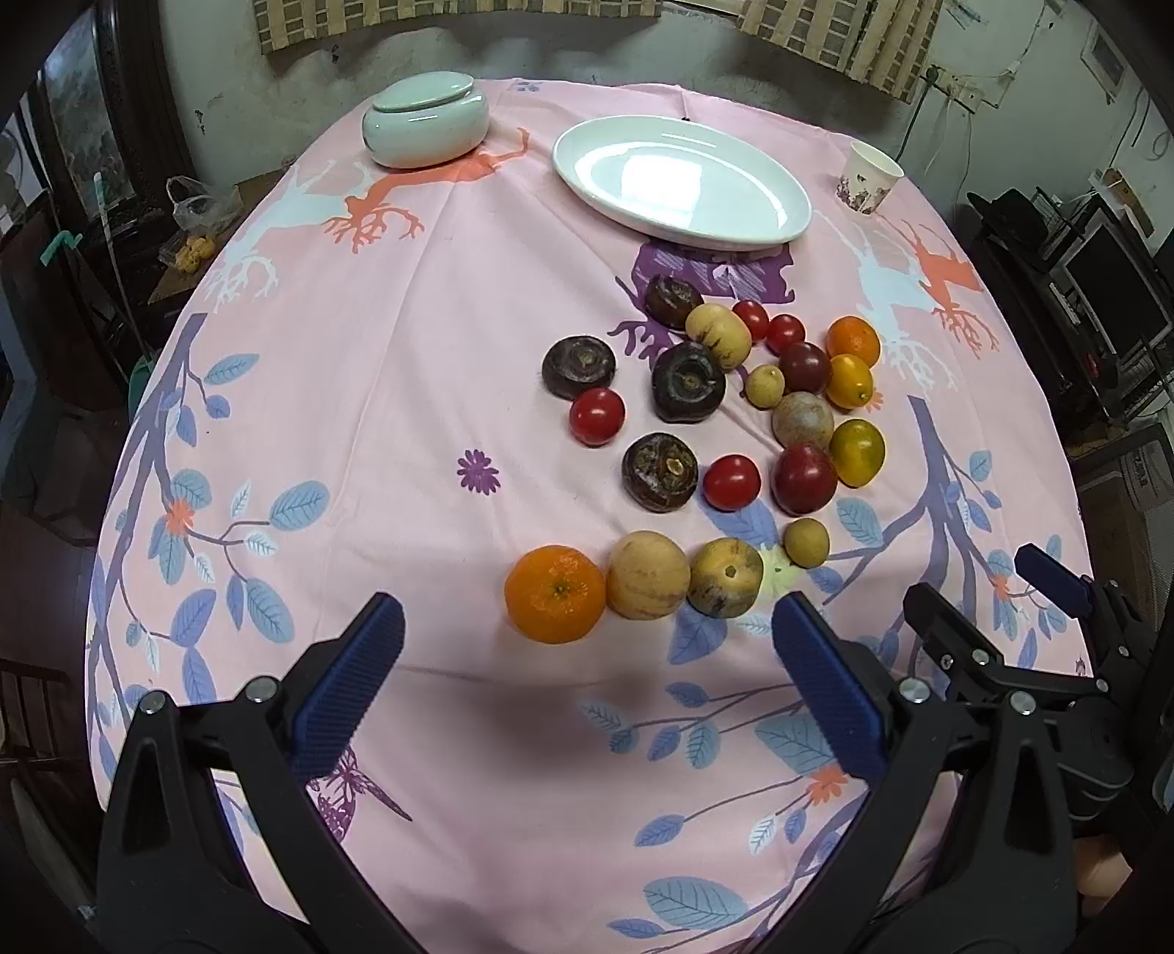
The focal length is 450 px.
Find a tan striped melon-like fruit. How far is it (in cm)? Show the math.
Location: (648, 574)
Edge pixels: (648, 530), (648, 620)
Size in pixels = 620 − 530 = 90 px
True size ≈ 4.2 cm
Depth = focal length × true size ÷ size in pixels = 450 × 4.2 ÷ 90 = 21.0 cm
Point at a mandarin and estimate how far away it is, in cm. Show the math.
Location: (556, 595)
Edge pixels: (504, 595), (606, 595)
Size in pixels = 606 − 504 = 102 px
True size ≈ 4.6 cm
Depth = focal length × true size ÷ size in pixels = 450 × 4.6 ÷ 102 = 20.3 cm
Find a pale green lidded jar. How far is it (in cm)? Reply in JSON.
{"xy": [426, 119], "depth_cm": 31.9}
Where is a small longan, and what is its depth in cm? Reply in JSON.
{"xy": [806, 541], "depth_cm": 22.7}
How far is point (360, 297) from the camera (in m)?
0.29
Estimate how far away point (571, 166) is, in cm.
35.7
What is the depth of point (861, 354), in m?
0.28
